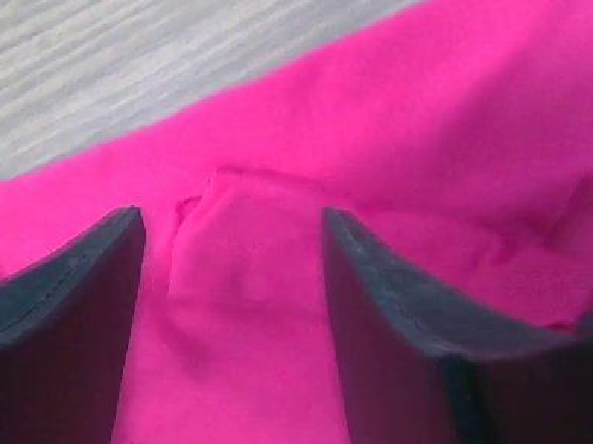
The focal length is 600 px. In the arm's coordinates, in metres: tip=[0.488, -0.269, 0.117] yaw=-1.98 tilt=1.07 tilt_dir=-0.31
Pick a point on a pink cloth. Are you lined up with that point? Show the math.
Pink cloth: pixel (529, 130)
Going straight down, the gripper lands at: (278, 232)
Offset right in the picture ≈ 0.096 m
Offset up in the picture ≈ 0.036 m
Picture right, in the arm's axes = (cos(yaw), sin(yaw)) = (cos(-1.98), sin(-1.98)) = (-0.398, -0.917)
Picture up, in the arm's axes = (-sin(yaw), cos(yaw)) = (0.917, -0.398)
Move = offset right × picture right + offset up × picture up = 0.096 × (-0.398, -0.917) + 0.036 × (0.917, -0.398) = (-0.005, -0.102) m
Target = tip + move = (0.488, -0.269) + (-0.005, -0.102) = (0.483, -0.371) m
Length of the move = √((-0.005)² + (-0.102)²) = 0.102 m
Lined up (within 0.02 m)? 0.102 ≥ 0.02, so no
